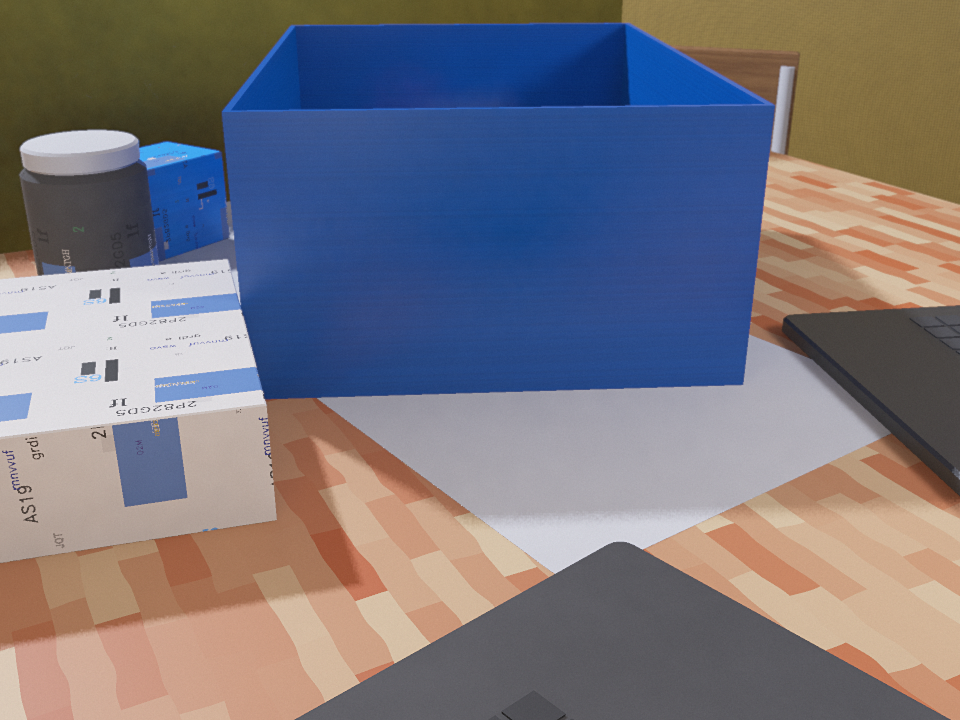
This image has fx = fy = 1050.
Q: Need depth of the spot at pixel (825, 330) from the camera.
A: 70cm
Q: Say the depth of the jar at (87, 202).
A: 71cm
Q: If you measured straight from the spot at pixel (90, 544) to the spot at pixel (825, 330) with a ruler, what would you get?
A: 47cm
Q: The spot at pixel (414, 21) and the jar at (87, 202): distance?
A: 71cm
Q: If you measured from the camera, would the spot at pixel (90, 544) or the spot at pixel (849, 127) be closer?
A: The spot at pixel (90, 544)
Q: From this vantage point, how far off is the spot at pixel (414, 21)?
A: 132cm
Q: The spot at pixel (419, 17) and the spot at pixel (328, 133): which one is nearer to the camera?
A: The spot at pixel (328, 133)
